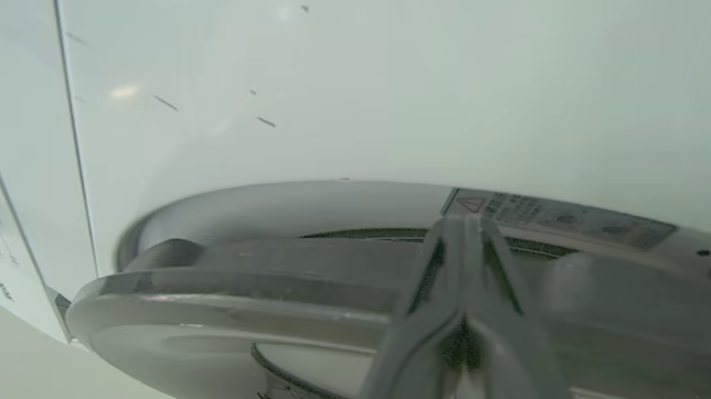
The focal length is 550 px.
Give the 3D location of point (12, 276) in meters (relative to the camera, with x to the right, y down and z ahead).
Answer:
(-0.229, 0.052, 0.409)

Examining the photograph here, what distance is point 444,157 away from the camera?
16.6 cm

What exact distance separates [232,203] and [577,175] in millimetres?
133

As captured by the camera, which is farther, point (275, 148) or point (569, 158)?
point (275, 148)

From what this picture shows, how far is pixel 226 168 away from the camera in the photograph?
204 mm

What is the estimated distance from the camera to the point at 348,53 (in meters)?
0.14

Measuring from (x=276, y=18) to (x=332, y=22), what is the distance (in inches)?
0.58

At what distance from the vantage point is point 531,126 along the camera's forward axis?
145mm

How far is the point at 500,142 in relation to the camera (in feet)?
0.50

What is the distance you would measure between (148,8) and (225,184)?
0.08m

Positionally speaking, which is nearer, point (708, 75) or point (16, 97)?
point (708, 75)

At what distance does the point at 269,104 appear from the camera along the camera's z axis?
0.554 ft

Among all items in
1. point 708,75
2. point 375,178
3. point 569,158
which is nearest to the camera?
point 708,75

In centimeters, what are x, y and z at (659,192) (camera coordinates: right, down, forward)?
(9.1, -0.2, 15.2)

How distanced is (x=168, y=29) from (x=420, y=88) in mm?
70

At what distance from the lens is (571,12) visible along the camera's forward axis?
11.3 centimetres

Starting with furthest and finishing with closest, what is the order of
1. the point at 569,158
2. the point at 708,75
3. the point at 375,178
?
1. the point at 375,178
2. the point at 569,158
3. the point at 708,75

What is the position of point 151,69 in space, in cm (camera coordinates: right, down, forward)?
(-5.9, -3.9, 17.4)

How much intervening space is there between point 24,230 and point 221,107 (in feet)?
0.68

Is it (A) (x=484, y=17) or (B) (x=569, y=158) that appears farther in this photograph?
(B) (x=569, y=158)

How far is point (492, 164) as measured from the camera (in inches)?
6.39

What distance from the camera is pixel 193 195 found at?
0.749ft

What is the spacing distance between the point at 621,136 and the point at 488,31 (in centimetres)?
4.9
